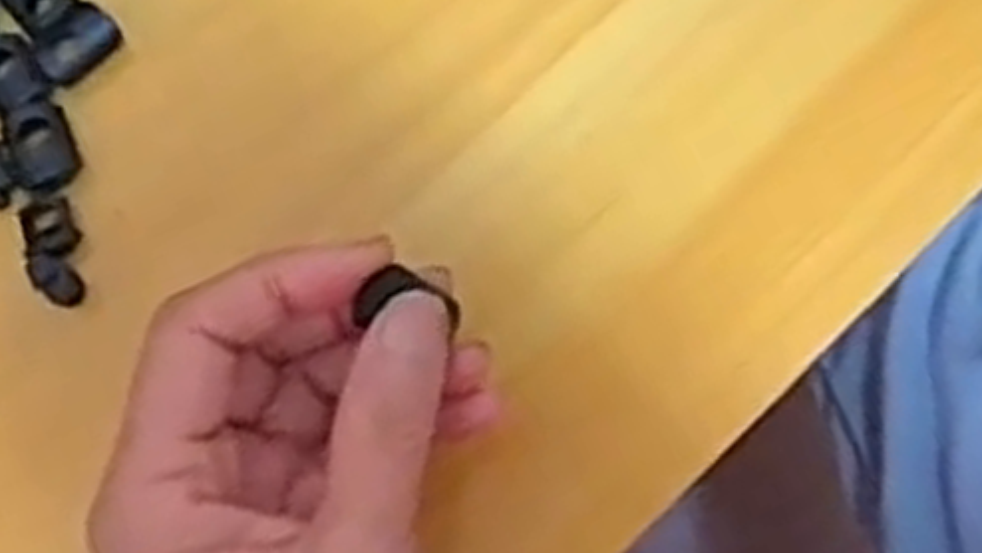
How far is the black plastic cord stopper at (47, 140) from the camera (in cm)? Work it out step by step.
Edges: (28, 104), (53, 192)
Actual size ~ 2.2 cm
Apparent size = sqrt((53 - 28)**2 + (192 - 104)**2) = 91 px
Focal length ~ 1570 px
Depth = focal length * actual size / apparent size = 1570 * 2.2 / 91 = 38.0 cm
